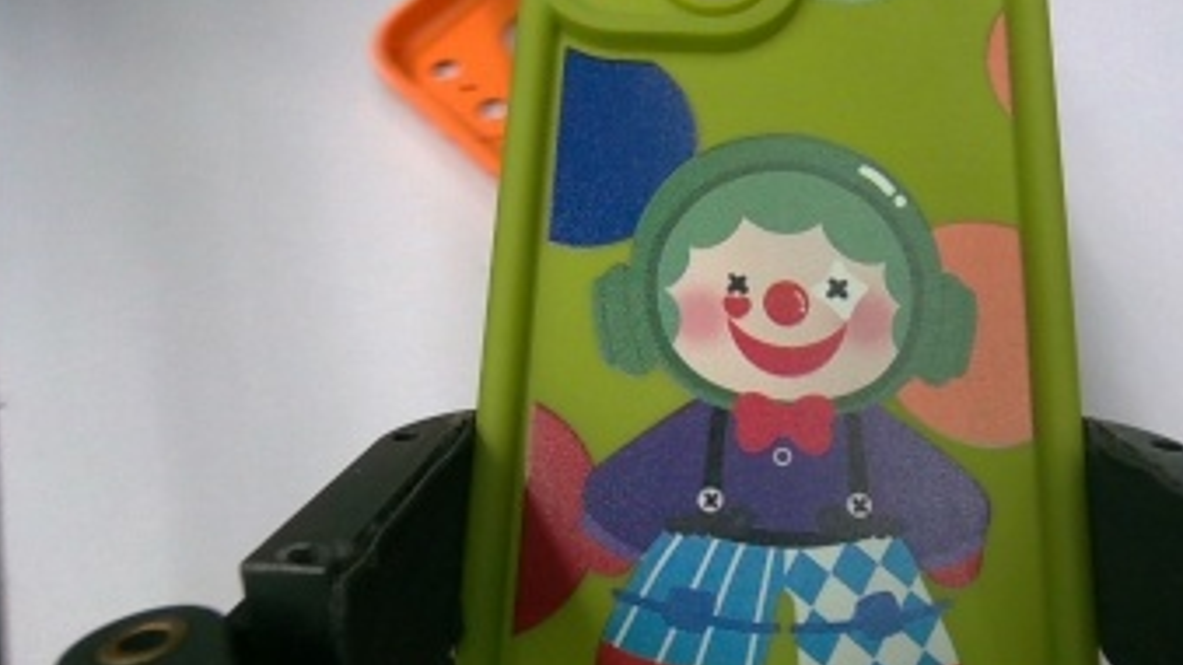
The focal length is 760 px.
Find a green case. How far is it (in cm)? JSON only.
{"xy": [778, 414], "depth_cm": 8.2}
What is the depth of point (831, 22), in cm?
9.5
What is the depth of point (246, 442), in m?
0.186
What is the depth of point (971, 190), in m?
0.089
